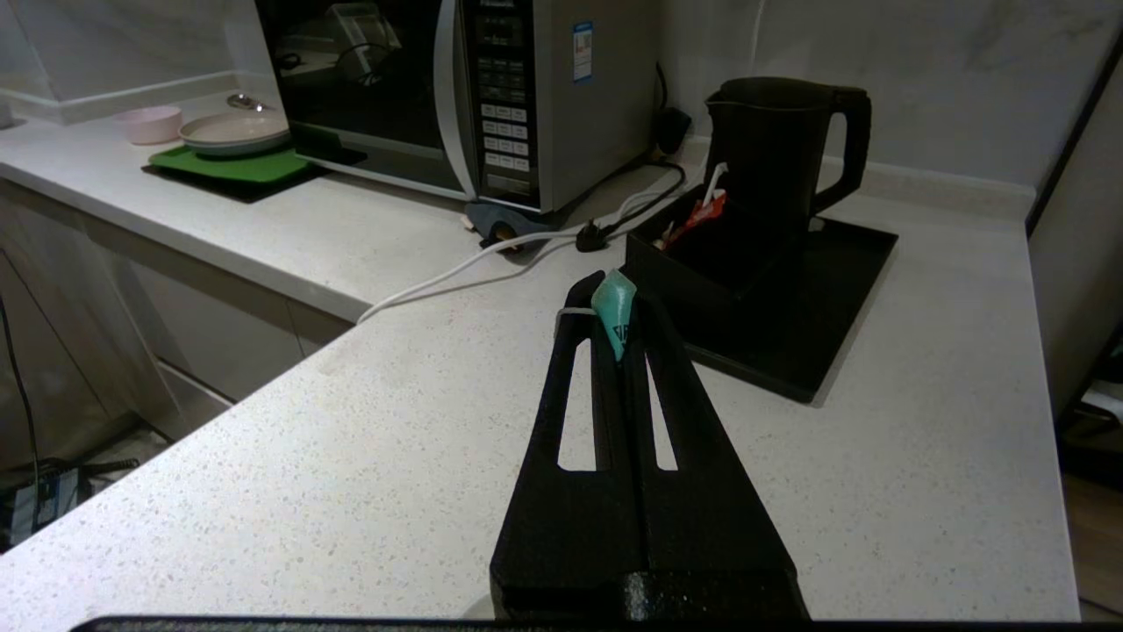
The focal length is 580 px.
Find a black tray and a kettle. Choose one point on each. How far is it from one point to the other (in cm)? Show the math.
Black tray: at (761, 317), depth ≈ 56.7 cm
Kettle: at (769, 111), depth ≈ 58.3 cm
Offset in the image plane ≈ 21.1 cm
Depth offset = 58.3 - 56.7 = 1.6 cm
Distance = √(offset in the image plane² + depth offset²) = √(21.1² + 1.6²) = 21.2 cm
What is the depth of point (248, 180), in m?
0.876
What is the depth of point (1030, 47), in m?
0.695
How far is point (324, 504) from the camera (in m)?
0.405
